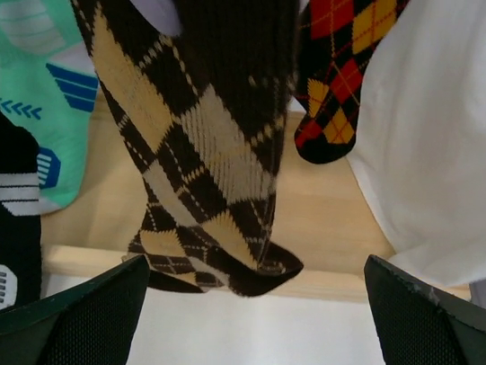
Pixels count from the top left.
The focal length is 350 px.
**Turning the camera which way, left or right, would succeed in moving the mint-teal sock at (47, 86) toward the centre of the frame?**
Left

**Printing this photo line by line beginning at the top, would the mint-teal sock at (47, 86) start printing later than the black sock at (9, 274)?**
No

